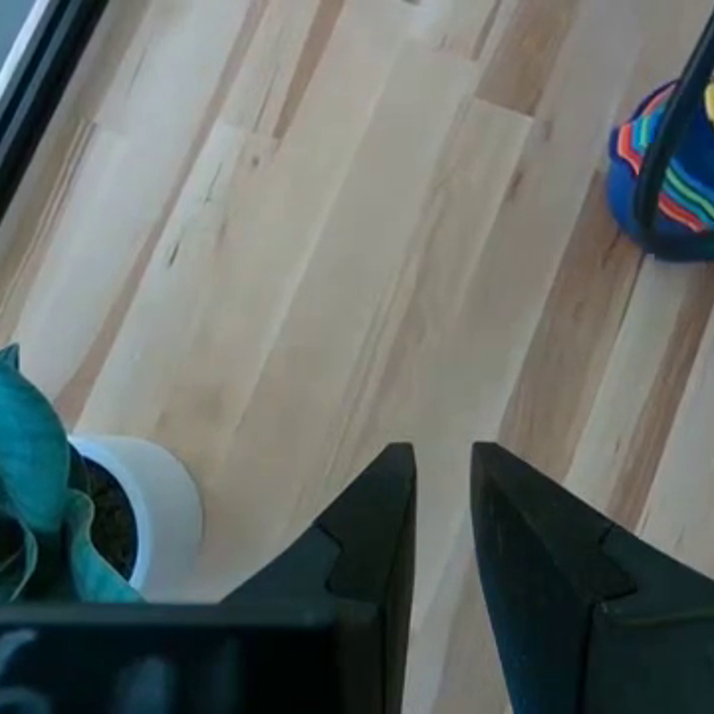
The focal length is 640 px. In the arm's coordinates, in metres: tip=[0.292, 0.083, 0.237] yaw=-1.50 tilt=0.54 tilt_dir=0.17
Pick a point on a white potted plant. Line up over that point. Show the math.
White potted plant: at (129, 500)
Where the gripper would land: (437, 481)
Offset right in the image ≈ -0.139 m
Offset up in the image ≈ -0.009 m
Image right, in the arm's axes = (cos(yaw), sin(yaw)) = (cos(-1.50), sin(-1.50)) = (0.071, -0.997)
Image up, in the arm's axes = (-sin(yaw), cos(yaw)) = (0.997, 0.071)
Move = offset right × image right + offset up × image up = -0.139 × (0.071, -0.997) + (-0.009) × (0.997, 0.071) = (-0.019, 0.138) m
Target = tip + move = (0.292, 0.083) + (-0.019, 0.138) = (0.273, 0.221) m
Distance to move = √((-0.019)² + 0.138²) = 0.139 m
Lined up before moving (within 0.02 m)? 0.139 ≥ 0.02, so no
